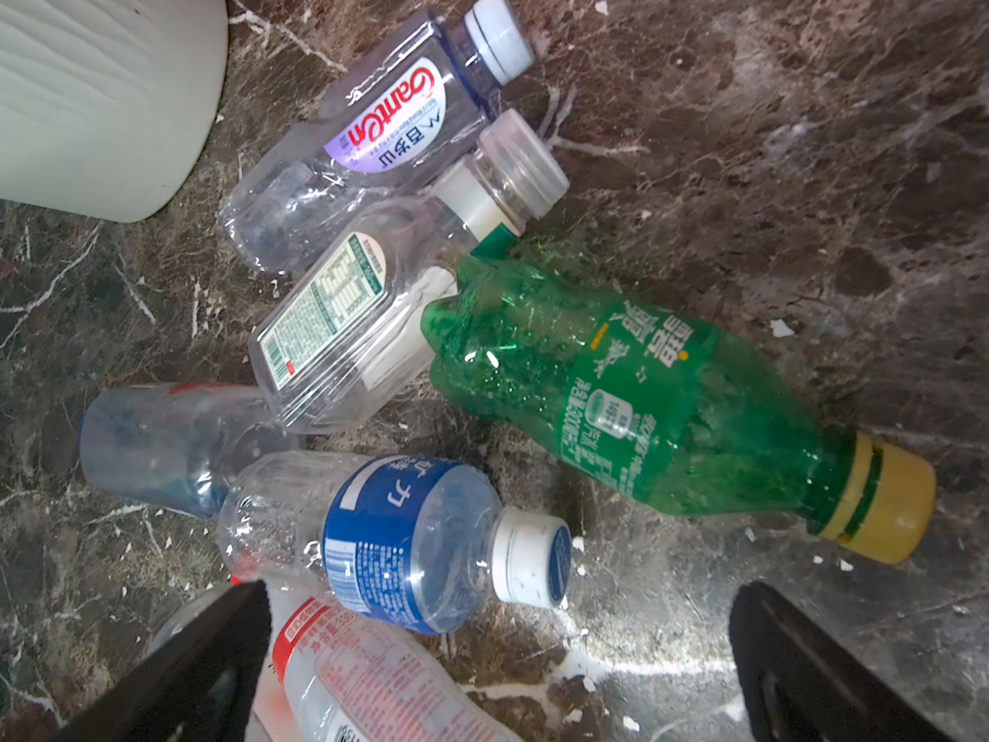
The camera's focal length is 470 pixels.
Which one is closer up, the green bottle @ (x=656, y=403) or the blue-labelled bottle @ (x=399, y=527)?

The green bottle

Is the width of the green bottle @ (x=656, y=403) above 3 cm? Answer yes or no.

Yes

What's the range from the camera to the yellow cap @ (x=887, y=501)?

12.2 cm

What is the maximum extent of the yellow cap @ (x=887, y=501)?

2.9 cm

